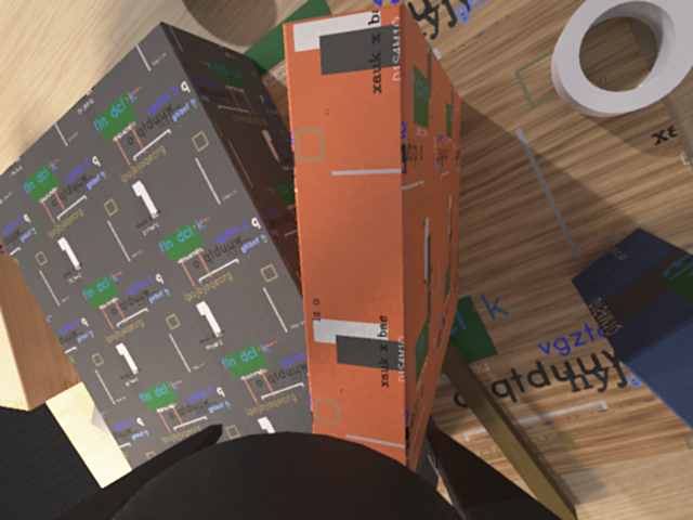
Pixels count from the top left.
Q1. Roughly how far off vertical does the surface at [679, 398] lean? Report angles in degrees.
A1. about 90°

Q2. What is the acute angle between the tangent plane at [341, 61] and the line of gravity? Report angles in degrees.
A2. about 90°

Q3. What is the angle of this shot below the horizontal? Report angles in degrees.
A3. about 66°

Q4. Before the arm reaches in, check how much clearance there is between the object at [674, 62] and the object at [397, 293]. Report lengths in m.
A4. about 0.040 metres

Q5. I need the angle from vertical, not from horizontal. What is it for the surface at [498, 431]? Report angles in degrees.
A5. about 90°

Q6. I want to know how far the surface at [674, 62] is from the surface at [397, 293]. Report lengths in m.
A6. about 0.155 metres

